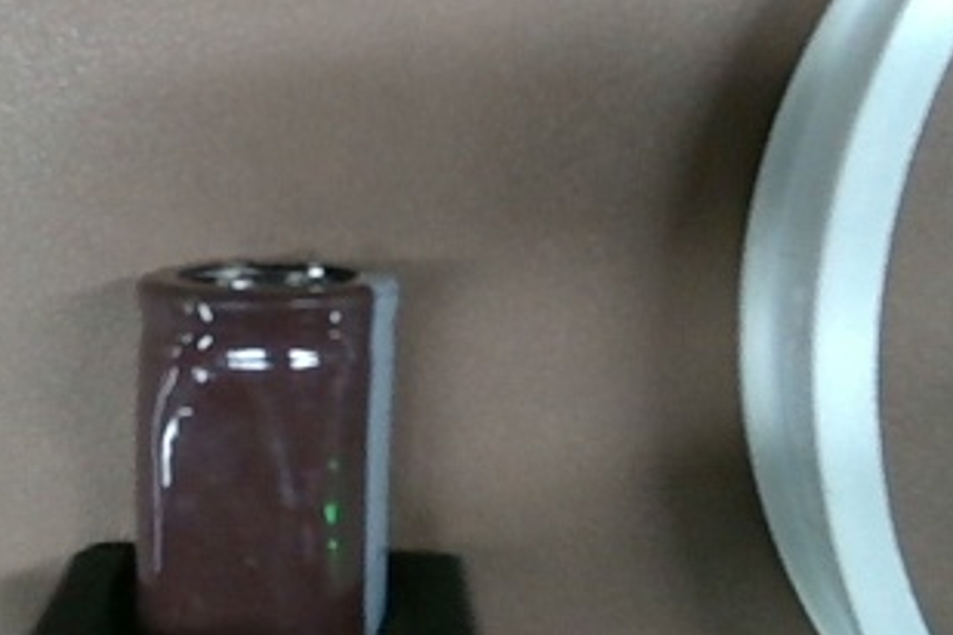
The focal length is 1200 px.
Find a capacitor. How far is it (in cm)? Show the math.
Position in the image: (263, 537)
Edges: (136, 544), (386, 551)
Apparent size = sqrt((386 - 136)^2 + (551 - 544)^2) = 250 px
Physical size ≈ 2.9 cm
Depth = focal length * physical size / apparent size = 1200 * 2.9 / 250 = 13.9 cm
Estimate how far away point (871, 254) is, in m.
0.13
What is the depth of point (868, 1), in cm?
14.0
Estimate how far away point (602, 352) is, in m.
0.16
